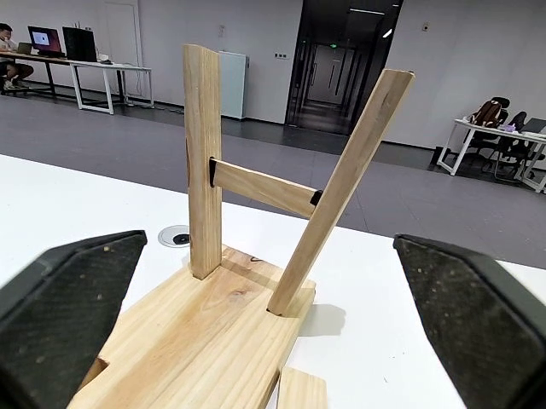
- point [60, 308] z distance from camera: 5.8 cm
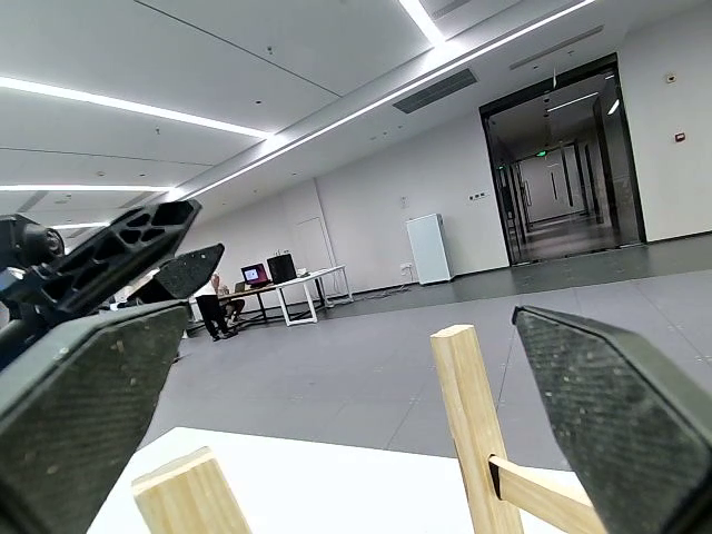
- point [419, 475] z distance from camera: 43.0 cm
